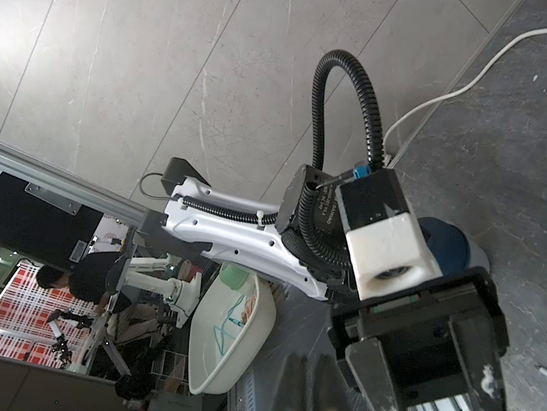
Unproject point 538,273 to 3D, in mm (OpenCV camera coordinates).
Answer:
(335, 79, 422)

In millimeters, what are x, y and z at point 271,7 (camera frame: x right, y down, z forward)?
(-3, -349, 644)

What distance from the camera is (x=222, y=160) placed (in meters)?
0.81

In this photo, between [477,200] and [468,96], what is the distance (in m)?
0.21

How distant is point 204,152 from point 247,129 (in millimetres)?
106

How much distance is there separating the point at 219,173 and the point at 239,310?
434 millimetres

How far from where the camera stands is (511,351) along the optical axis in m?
0.42

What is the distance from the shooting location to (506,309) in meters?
0.44

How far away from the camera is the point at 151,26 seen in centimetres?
65.1

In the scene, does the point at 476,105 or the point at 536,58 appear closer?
the point at 536,58

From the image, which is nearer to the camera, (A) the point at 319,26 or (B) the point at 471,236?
(B) the point at 471,236

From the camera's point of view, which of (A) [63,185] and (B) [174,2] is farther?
(A) [63,185]

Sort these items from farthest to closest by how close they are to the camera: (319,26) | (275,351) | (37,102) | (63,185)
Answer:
(275,351) → (63,185) → (37,102) → (319,26)

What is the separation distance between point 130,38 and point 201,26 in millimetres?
129

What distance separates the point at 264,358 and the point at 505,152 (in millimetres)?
694

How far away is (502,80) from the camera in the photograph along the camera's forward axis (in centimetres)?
56.7

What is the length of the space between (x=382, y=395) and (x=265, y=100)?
63.4cm

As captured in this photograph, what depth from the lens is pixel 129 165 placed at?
0.80 meters

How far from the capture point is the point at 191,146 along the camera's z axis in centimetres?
78.5

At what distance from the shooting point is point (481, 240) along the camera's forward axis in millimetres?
507

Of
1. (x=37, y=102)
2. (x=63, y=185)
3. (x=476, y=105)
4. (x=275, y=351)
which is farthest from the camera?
(x=275, y=351)

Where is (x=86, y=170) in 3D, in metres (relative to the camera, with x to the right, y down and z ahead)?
(-0.386, -0.074, 0.797)

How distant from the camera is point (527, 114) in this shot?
0.51 m
